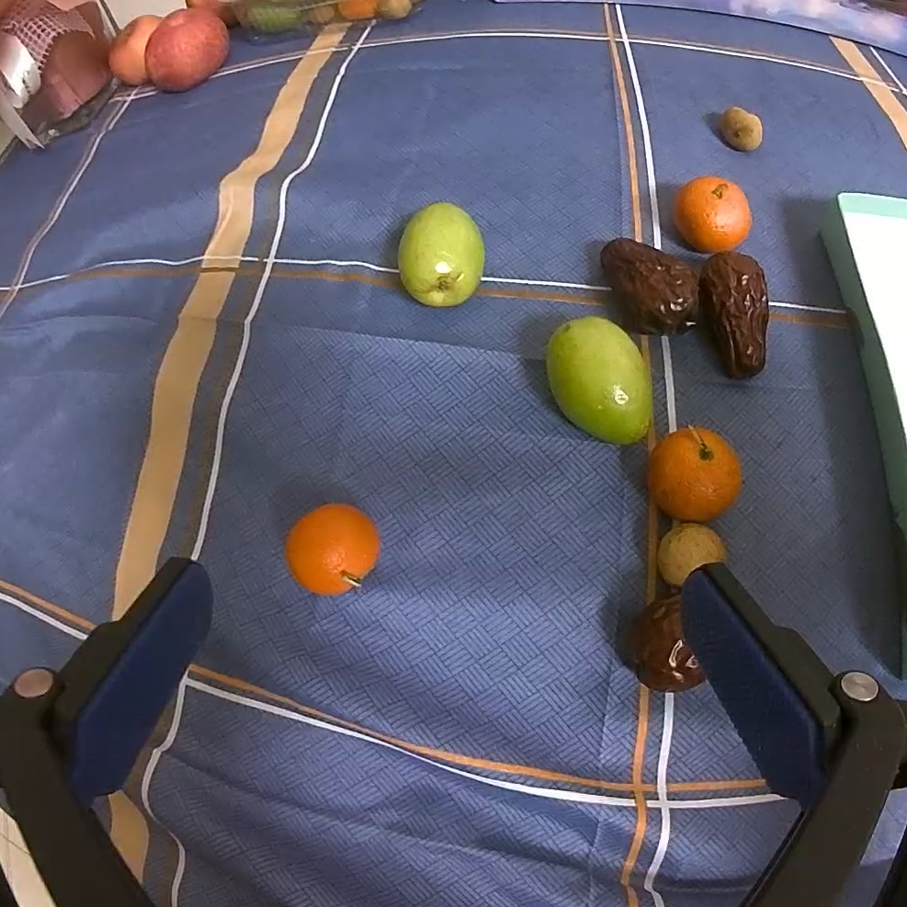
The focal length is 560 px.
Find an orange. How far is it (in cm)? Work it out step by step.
Pixel: (332, 544)
Endpoints: (296, 523), (367, 574)
Apparent size = √((367 - 296)² + (574 - 523)²) = 87 px
Physical size ≈ 3.1 cm
Distance = focal length · physical size / apparent size = 560 · 3.1 / 87 = 20.0 cm
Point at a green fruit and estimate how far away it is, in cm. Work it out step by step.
Pixel: (597, 369)
Endpoints: (591, 317), (606, 440)
Apparent size = √((606 - 591)² + (440 - 317)²) = 124 px
Physical size ≈ 4.7 cm
Distance = focal length · physical size / apparent size = 560 · 4.7 / 124 = 21.2 cm
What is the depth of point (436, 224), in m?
0.238
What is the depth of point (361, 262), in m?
0.275
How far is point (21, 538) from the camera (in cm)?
24.0
